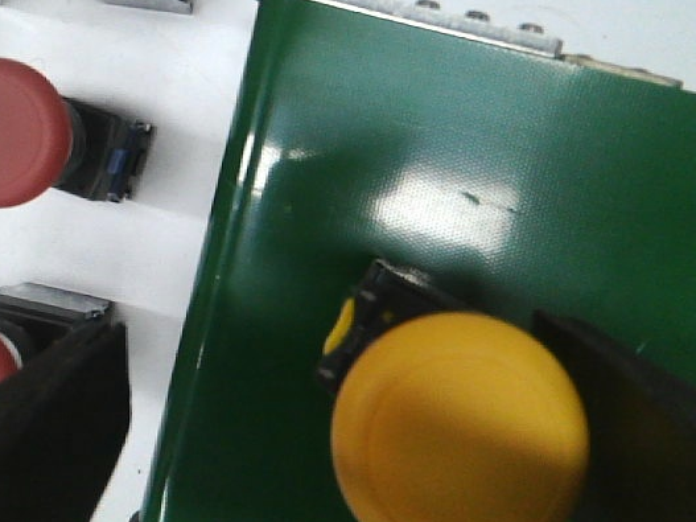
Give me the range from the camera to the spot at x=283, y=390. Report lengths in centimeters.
about 17.4 centimeters

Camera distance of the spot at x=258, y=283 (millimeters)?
about 172 millimeters

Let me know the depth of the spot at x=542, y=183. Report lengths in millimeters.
about 169 millimeters

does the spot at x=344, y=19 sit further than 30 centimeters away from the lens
nope

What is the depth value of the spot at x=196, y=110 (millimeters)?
about 233 millimeters

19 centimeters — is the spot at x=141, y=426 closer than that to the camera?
nope

